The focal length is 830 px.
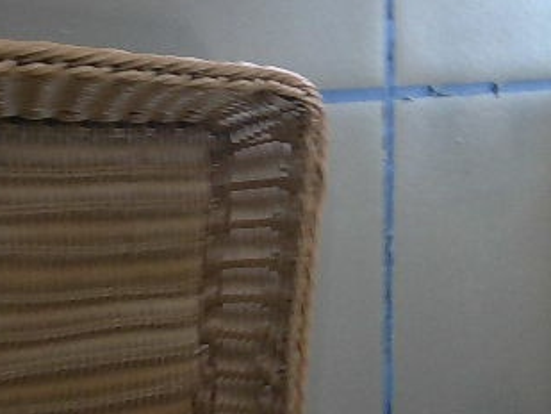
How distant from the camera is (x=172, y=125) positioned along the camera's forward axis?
19.38 inches

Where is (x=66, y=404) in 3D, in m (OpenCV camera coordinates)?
(-0.117, 0.111, 0.463)

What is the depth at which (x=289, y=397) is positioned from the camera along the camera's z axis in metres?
0.496

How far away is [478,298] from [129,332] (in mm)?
324

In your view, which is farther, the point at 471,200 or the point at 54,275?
the point at 471,200

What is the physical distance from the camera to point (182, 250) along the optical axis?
20.08 inches

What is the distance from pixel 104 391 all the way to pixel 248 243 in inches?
4.80

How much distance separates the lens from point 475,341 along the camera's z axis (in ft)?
2.292

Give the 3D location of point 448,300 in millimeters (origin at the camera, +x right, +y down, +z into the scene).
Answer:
(134, 73, 676)

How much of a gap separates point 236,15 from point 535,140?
32.9cm

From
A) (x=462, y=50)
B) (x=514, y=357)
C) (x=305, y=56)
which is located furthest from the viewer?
(x=514, y=357)

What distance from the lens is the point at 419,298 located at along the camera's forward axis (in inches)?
25.79

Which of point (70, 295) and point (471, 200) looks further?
point (471, 200)

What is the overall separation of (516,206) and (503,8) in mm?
165

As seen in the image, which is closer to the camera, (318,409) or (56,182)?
(56,182)

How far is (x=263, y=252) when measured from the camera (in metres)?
0.504

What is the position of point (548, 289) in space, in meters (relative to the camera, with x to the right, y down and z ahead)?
(0.235, 0.071, 0.759)

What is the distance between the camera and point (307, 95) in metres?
0.481

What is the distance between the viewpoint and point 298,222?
1.610 feet

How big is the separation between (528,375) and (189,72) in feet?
1.510

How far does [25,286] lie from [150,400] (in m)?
0.114

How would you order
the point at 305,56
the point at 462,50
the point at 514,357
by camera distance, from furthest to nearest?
the point at 514,357, the point at 462,50, the point at 305,56

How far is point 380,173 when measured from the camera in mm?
621
